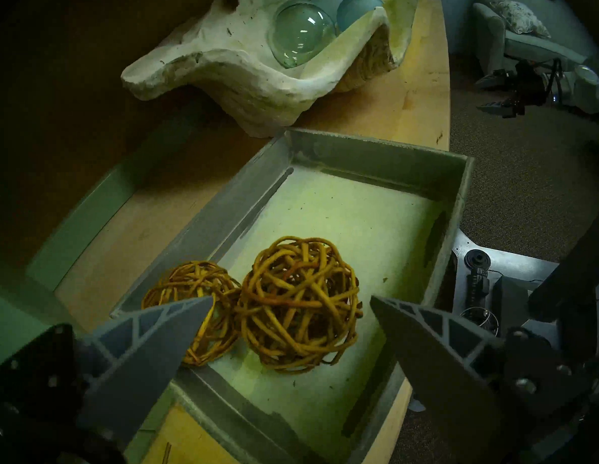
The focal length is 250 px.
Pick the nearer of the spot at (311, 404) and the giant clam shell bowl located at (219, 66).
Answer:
spot at (311, 404)
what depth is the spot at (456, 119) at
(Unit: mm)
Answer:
1553
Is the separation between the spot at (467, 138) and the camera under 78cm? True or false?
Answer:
false
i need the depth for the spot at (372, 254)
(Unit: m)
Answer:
0.22
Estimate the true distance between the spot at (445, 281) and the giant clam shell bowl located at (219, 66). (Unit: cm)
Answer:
102
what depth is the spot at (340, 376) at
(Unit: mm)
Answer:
165
